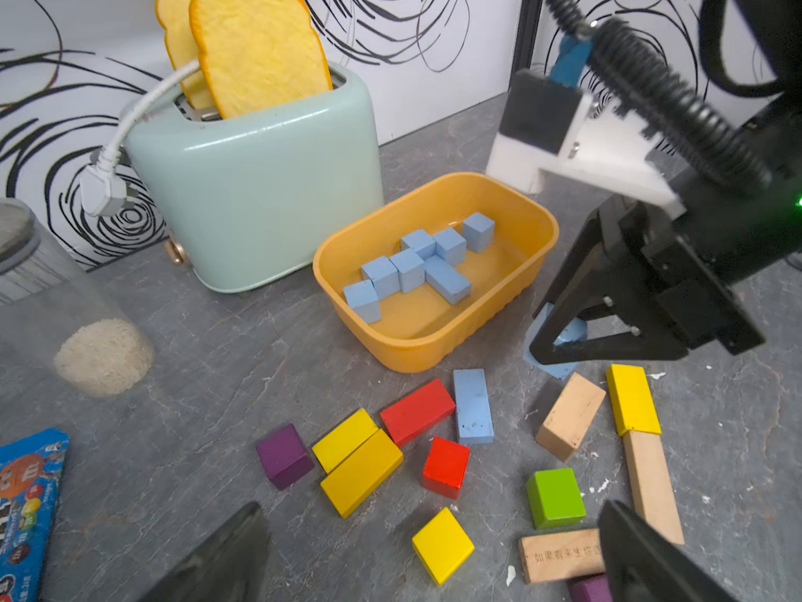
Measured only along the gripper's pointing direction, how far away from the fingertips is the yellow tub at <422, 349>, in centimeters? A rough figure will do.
About 19 cm.
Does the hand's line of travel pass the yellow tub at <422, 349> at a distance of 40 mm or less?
No.
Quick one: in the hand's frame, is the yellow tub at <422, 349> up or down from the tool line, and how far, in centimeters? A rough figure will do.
Down by 7 cm.
